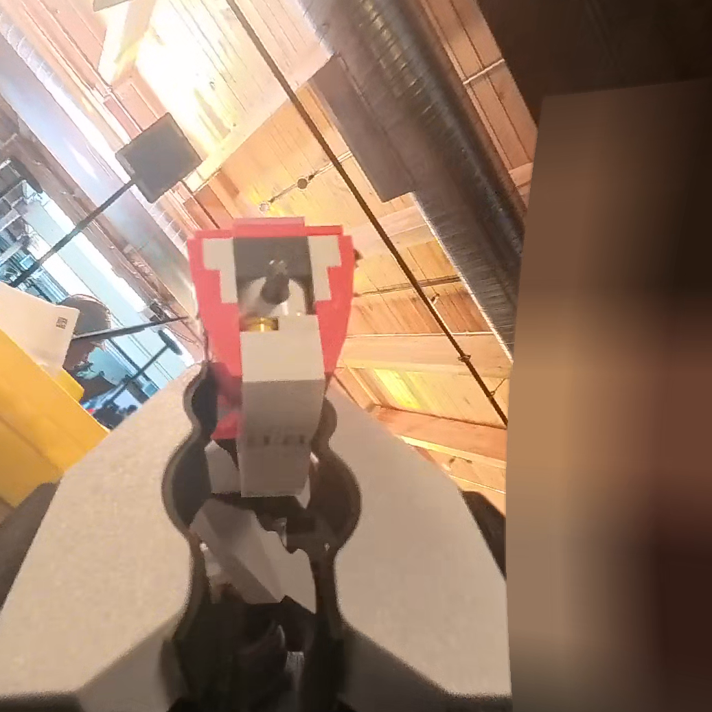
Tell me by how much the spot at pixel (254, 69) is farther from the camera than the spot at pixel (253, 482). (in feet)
14.5
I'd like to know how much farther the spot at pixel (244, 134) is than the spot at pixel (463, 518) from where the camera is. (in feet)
14.4
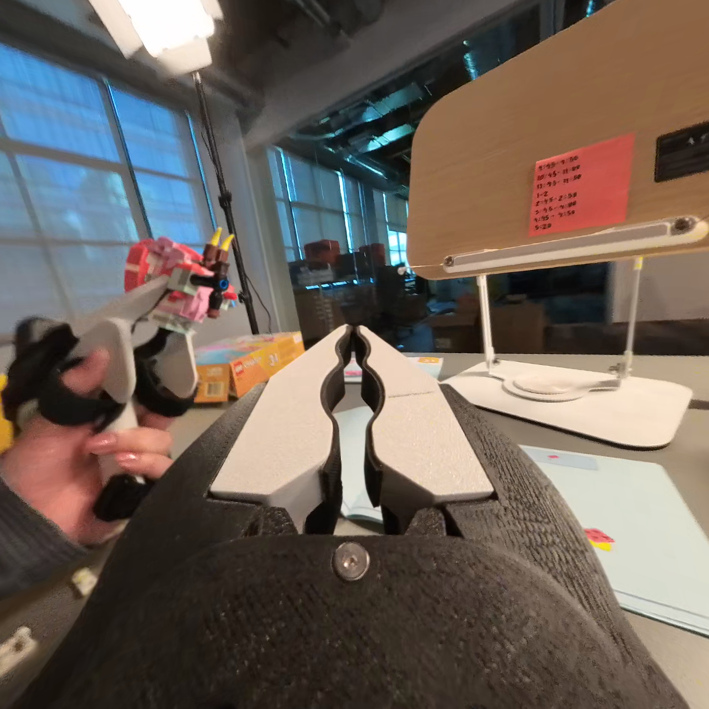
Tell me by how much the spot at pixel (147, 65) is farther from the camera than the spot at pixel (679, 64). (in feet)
7.5
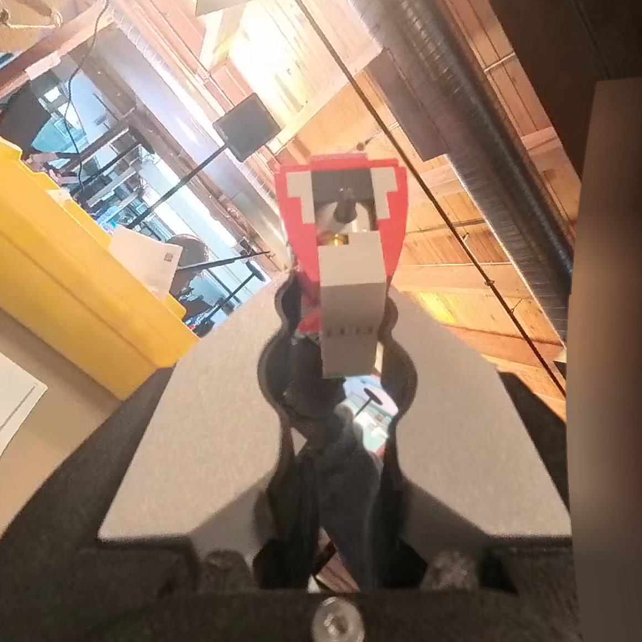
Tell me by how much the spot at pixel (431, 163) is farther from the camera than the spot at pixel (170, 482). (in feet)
13.4
